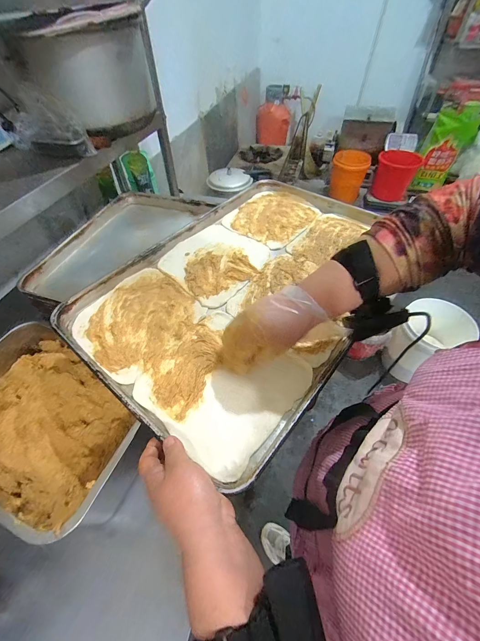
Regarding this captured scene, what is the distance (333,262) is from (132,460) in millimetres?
445

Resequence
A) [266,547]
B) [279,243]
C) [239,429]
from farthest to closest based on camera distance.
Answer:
[266,547] → [279,243] → [239,429]

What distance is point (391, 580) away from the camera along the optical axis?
180 mm

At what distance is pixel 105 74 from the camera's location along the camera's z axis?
633 mm

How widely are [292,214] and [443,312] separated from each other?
1.131 m

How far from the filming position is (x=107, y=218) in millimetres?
691

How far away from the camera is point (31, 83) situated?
0.607 m

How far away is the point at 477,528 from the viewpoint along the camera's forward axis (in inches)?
5.98

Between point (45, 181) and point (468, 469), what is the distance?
83.2 cm

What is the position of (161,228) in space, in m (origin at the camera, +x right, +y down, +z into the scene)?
(-0.204, -0.237, 0.708)

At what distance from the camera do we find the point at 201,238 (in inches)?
23.14

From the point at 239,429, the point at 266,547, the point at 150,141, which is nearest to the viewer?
the point at 239,429

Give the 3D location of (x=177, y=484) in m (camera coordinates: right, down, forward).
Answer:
(-0.058, 0.151, 0.250)

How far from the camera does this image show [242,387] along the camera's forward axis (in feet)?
1.241

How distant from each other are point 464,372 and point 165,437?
29.8 cm

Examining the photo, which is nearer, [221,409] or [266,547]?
[221,409]

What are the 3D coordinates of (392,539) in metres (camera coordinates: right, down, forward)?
(0.107, 0.154, 0.193)

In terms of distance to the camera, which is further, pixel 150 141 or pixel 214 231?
pixel 150 141

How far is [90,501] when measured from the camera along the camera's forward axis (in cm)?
35.4

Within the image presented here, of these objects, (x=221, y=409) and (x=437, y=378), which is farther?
(x=221, y=409)

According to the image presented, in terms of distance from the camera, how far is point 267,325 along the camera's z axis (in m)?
0.326

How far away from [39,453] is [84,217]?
89.8 centimetres

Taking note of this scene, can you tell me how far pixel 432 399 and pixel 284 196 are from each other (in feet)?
1.967
